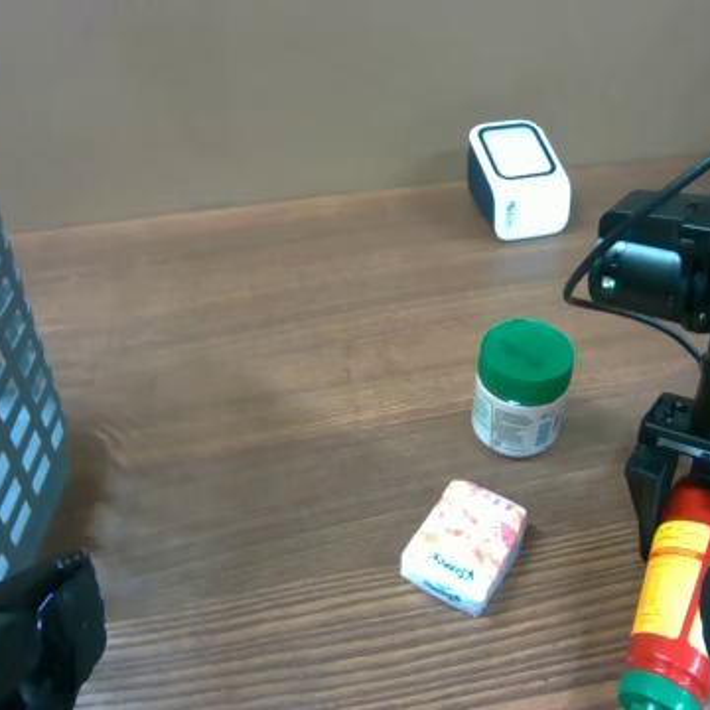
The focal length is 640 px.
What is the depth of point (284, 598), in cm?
39.7
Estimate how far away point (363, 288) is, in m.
0.639
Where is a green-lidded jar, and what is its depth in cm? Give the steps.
Pixel: (525, 361)
Opposite edges: (510, 454), (533, 320)
Size in pixels = sqrt((533 - 510)^2 + (454 - 320)^2) = 136 px
Actual size: about 10.0 cm
Depth = focal length * actual size / size in pixels = 640 * 10.0 / 136 = 47.1 cm
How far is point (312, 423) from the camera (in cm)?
50.8
